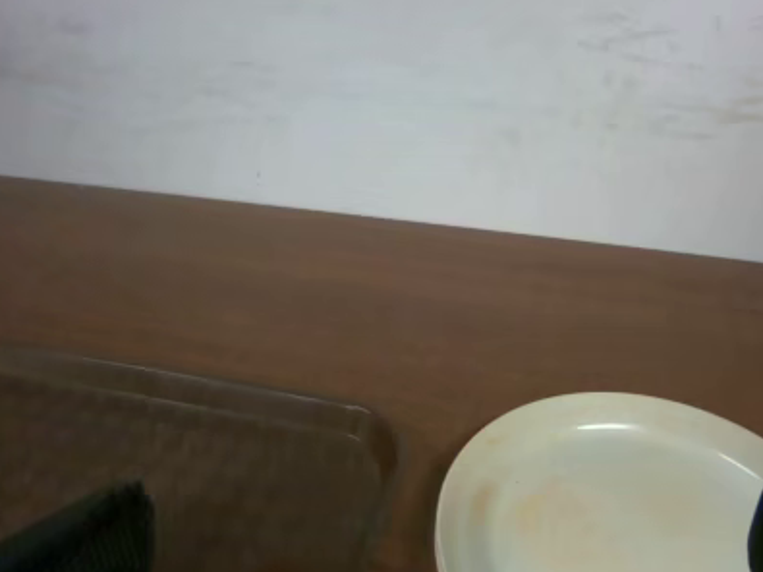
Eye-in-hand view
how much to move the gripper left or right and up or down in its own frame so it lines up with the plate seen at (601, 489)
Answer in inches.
right by 3.1 inches, down by 6.3 inches
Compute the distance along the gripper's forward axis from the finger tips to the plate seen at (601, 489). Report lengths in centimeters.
18.0 centimeters
